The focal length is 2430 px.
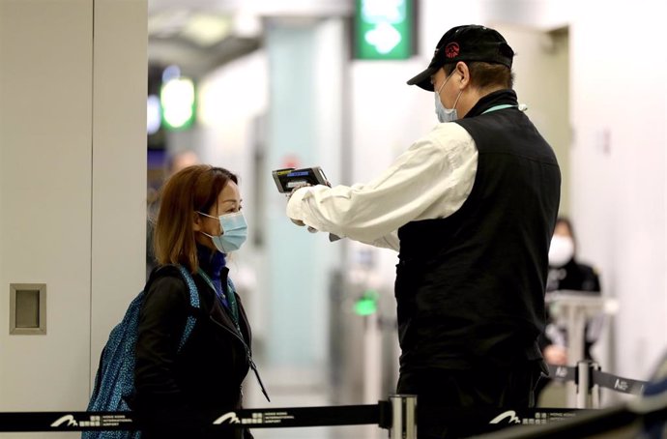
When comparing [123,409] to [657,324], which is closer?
[123,409]

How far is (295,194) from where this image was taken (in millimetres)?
6961

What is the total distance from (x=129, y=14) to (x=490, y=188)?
6.92ft

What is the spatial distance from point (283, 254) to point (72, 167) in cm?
1661

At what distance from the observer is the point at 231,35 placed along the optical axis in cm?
2695

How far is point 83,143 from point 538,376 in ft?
6.51

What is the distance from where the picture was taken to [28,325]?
805 cm

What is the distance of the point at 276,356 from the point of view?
2470 cm

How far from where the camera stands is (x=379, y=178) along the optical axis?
6527 mm

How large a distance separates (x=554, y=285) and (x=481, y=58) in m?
9.96

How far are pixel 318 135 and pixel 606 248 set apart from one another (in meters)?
8.35

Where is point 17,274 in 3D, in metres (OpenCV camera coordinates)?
(-1.04, 0.18, 8.02)

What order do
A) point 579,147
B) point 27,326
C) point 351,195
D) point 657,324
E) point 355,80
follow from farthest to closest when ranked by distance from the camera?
point 355,80, point 579,147, point 657,324, point 27,326, point 351,195

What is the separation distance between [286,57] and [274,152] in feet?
3.72

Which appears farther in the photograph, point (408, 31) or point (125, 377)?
point (408, 31)

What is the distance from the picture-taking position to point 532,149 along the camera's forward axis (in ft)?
22.1

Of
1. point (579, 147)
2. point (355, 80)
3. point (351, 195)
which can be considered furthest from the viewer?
point (355, 80)

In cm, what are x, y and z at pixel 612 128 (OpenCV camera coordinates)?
(192, -63, 1669)

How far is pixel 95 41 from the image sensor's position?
26.8 feet

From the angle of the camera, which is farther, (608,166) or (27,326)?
(608,166)

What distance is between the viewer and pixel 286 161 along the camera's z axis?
25.0 m

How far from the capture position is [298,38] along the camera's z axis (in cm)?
2580

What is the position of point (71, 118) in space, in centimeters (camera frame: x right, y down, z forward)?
(-88, -34, 810)
